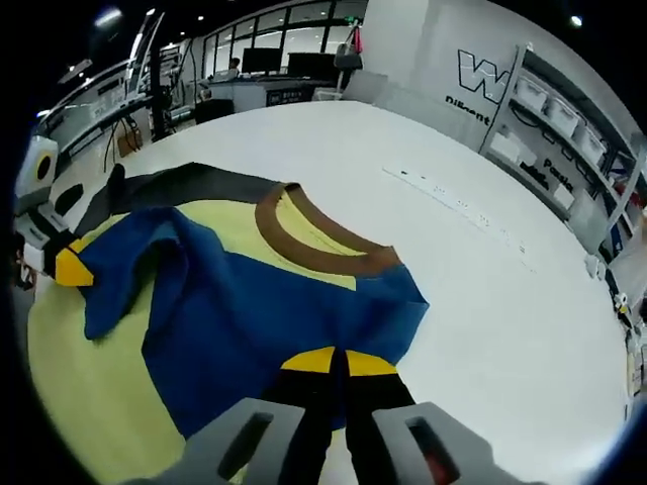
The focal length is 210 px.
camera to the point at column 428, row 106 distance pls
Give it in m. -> 0.737
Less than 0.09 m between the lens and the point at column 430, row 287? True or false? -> False
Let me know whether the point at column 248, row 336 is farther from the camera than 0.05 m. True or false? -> True
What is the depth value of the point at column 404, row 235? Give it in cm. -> 20.5
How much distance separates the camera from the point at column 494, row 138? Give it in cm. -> 117.6
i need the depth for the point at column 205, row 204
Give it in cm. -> 18.0
